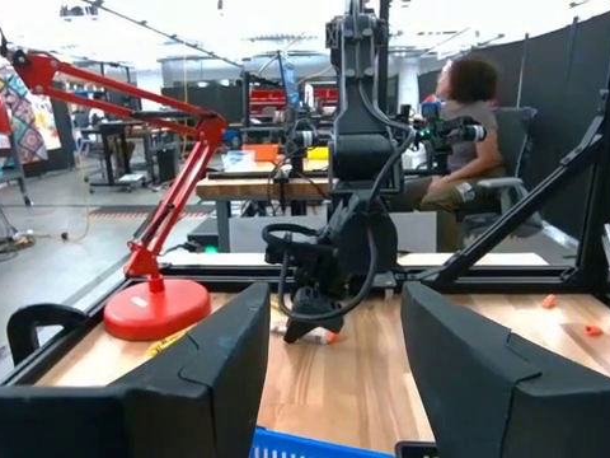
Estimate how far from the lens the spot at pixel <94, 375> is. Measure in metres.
0.463
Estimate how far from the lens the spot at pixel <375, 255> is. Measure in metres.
0.396
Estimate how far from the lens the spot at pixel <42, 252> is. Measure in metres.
3.522
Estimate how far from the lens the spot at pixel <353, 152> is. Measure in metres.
0.447
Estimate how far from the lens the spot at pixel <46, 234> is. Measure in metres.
3.981
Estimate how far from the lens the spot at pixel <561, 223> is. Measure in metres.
2.977
